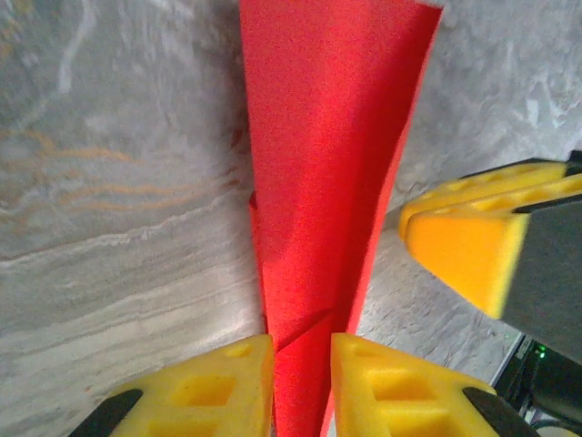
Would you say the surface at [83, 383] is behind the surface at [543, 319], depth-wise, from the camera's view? no
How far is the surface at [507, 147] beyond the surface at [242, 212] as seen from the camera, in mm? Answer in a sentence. Relative to the camera, the surface at [507, 147] is deeper than the surface at [242, 212] by 140 mm.
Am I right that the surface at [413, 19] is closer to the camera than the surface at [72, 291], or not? no
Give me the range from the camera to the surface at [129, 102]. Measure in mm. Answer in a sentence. From where the picture was taken, the surface at [129, 102] is about 79 mm away.
